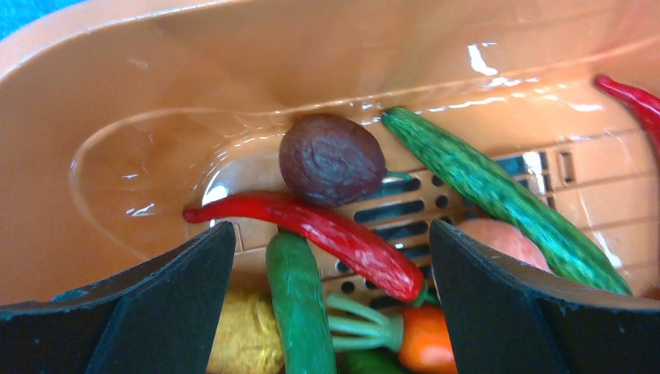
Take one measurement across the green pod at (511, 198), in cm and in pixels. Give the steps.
Physical size ≈ 2.5 cm
Edges: (496, 217), (521, 186)
Size in the image = √((521 - 496)² + (217 - 186)²) = 40 px
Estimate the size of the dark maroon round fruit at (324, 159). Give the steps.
Physical size ≈ 5.9 cm
Edges: (281, 174), (377, 142)
Size in the image = √((377 - 281)² + (174 - 142)²) = 101 px
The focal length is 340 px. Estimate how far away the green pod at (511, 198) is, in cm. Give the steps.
Depth = focal length × physical size / size in the image = 340 × 2.5 / 40 = 21.2 cm
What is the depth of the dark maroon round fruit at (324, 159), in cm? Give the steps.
Depth = focal length × physical size / size in the image = 340 × 5.9 / 101 = 19.9 cm
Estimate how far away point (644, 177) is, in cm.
23.7
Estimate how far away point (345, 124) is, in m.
0.191
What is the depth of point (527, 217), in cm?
19.7
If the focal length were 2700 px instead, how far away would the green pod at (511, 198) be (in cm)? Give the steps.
Depth = focal length × physical size / size in the image = 2700 × 2.5 / 40 = 168.8 cm
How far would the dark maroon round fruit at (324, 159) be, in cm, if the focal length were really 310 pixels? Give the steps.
Depth = focal length × physical size / size in the image = 310 × 5.9 / 101 = 18.1 cm
